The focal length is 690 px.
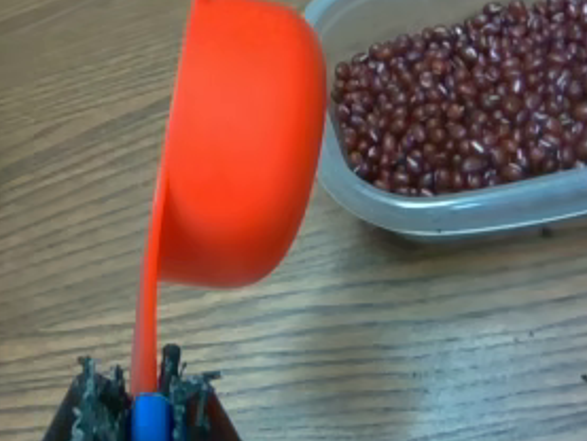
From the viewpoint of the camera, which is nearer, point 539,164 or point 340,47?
point 539,164

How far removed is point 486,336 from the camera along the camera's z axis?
29.3 centimetres

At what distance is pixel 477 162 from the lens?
0.269 metres

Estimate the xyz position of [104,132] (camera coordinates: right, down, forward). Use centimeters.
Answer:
(-10.4, -4.8, 36.5)

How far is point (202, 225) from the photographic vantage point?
0.119m

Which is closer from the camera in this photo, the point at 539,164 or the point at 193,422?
the point at 193,422

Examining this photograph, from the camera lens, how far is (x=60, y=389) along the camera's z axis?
31.2cm

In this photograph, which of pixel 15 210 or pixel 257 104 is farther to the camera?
pixel 15 210

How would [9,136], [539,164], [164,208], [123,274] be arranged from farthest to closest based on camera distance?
[9,136] → [123,274] → [539,164] → [164,208]

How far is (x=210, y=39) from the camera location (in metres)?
0.122

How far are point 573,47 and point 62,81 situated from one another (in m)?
0.262

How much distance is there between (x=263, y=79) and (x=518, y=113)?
6.92 inches

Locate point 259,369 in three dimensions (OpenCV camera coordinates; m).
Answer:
(-0.016, 0.063, 0.302)

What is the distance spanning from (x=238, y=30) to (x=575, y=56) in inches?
7.98

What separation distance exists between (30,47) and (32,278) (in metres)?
0.155

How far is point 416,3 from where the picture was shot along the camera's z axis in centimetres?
29.6

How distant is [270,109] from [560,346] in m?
0.206

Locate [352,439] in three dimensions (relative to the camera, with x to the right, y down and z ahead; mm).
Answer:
(21, 85, 285)

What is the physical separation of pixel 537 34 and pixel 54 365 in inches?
10.07

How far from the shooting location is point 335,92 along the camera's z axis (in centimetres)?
30.2

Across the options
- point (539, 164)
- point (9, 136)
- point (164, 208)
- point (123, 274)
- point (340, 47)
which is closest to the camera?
point (164, 208)

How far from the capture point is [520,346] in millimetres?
290

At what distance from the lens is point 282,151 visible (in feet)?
0.399
